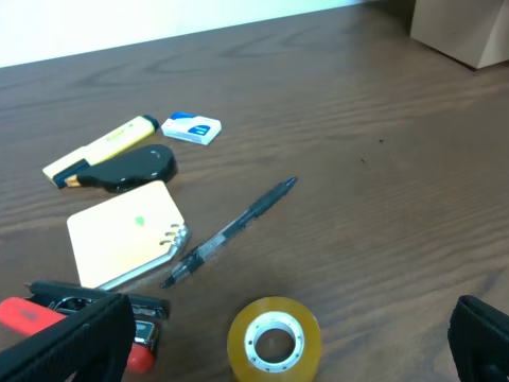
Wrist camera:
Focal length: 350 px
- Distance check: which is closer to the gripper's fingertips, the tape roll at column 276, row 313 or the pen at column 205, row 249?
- the tape roll
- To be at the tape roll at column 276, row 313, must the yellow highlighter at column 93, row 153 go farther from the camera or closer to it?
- closer
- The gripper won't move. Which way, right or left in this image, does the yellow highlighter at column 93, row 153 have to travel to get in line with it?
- right
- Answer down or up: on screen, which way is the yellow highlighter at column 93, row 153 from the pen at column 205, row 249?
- up
